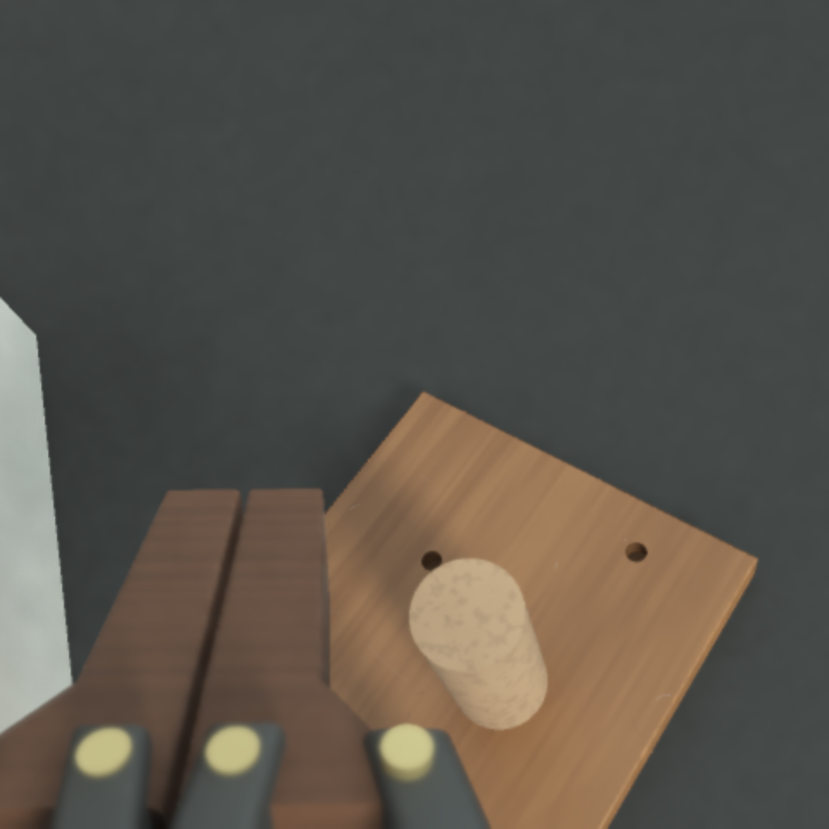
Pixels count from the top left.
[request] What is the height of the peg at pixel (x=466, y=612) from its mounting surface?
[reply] About 0.04 m.
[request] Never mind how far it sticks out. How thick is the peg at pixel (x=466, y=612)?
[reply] About 0.02 m.
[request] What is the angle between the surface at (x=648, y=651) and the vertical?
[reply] About 90 degrees.
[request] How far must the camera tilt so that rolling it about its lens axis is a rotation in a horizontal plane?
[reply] About 36 degrees.
